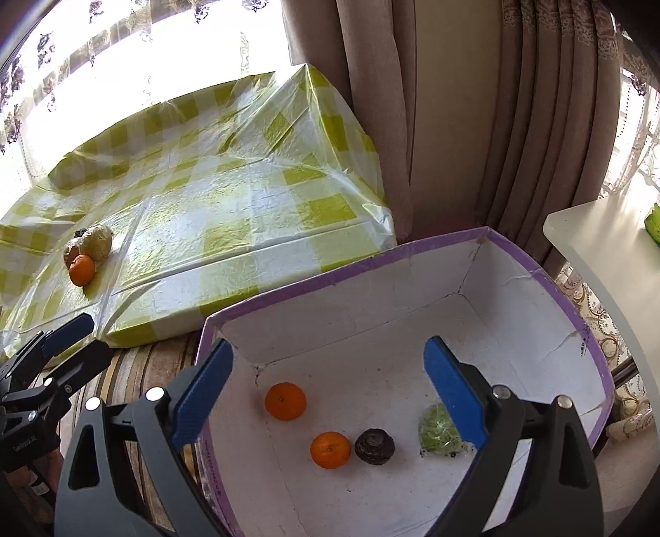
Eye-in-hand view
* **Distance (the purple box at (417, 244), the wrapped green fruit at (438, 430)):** 18 centimetres
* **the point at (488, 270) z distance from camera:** 26 centimetres
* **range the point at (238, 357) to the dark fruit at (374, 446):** 16 centimetres
